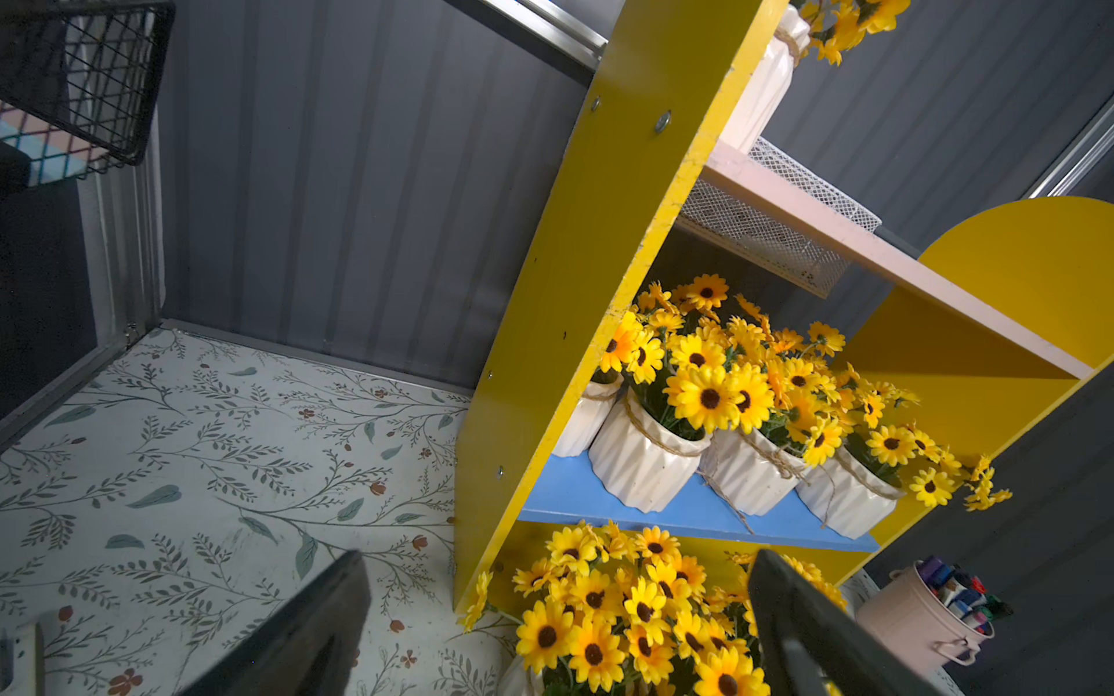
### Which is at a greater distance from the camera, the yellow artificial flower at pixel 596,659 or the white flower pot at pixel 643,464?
The white flower pot.

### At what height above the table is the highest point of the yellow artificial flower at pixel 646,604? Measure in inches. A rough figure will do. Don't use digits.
Six inches.

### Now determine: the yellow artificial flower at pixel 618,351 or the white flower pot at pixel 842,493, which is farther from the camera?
The white flower pot.

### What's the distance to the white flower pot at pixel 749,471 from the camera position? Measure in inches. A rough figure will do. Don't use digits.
Sixteen inches.

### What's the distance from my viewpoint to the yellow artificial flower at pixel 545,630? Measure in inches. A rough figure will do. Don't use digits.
Ten inches.

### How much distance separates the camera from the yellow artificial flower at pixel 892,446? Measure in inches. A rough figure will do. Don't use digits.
Sixteen inches.

